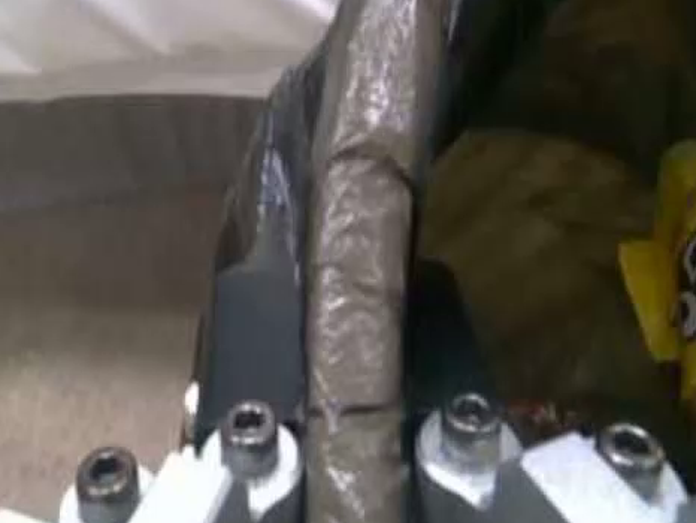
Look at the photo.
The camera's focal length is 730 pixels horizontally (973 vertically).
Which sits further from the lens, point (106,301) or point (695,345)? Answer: point (106,301)
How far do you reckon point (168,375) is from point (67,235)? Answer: 193 mm
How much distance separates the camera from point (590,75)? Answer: 251 mm
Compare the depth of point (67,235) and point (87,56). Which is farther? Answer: point (67,235)
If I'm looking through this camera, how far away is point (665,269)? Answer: 285 mm
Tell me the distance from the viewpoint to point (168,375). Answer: 658 mm
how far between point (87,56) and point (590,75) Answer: 318 mm
